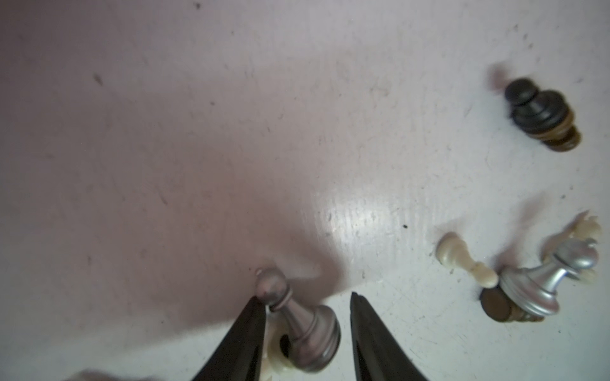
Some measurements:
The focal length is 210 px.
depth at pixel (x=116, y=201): 72 mm.
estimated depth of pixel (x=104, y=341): 86 mm.
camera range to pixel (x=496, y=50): 84 mm.
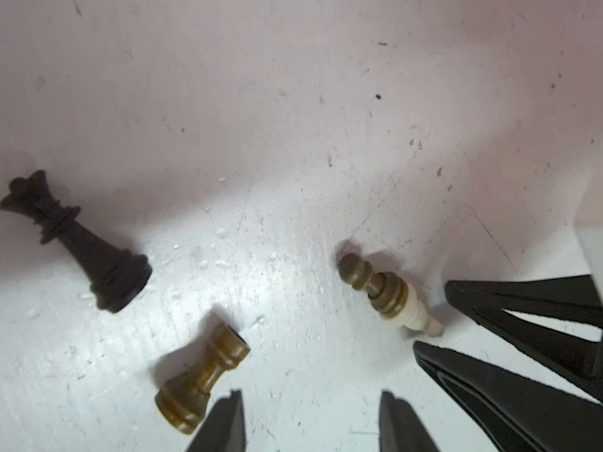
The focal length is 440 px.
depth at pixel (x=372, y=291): 182 mm.
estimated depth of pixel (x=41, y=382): 137 mm.
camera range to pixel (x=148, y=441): 158 mm.
